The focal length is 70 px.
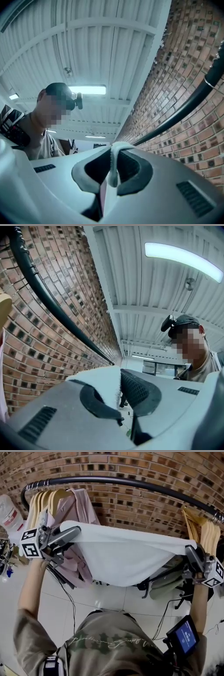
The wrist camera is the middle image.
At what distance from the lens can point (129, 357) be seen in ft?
13.127

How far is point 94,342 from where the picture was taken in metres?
0.988

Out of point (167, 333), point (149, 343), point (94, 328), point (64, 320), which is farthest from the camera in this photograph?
point (149, 343)

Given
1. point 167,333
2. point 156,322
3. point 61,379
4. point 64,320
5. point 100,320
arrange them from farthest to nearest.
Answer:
point 167,333, point 156,322, point 100,320, point 61,379, point 64,320

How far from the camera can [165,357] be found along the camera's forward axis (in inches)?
138.53

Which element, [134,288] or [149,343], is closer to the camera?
[134,288]

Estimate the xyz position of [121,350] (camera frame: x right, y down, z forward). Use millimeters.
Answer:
(462, 644, 3222)

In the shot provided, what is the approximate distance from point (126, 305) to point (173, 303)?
107.9cm

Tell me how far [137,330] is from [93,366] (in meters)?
1.814

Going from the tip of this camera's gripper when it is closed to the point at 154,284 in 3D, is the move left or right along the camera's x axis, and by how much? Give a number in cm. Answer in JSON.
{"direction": "right", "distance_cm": 74.4}

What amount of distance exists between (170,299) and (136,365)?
372.3cm

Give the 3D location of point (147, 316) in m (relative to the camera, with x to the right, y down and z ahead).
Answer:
(0.933, -0.586, 1.547)

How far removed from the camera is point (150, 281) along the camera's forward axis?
2.799 feet

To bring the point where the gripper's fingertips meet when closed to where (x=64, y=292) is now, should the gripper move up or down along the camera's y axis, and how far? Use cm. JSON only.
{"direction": "up", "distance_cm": 42.6}

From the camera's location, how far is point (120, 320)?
2048 millimetres

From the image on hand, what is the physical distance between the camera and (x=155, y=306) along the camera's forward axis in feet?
4.118

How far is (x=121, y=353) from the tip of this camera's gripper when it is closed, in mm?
3429

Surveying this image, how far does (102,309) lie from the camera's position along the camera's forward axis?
3.356ft

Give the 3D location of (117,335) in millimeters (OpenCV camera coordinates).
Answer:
(193, -80, 2159)

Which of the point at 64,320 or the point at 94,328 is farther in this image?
the point at 94,328

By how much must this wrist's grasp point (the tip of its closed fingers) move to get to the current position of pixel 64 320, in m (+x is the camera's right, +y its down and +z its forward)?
(-0.131, -0.093, 0.029)

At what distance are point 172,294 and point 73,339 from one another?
180.3cm

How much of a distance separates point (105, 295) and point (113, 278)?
45.5 centimetres

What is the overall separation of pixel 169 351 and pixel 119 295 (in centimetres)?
267.6

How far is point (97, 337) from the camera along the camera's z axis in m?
1.050

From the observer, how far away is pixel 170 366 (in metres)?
3.390

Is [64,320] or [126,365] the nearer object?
[64,320]
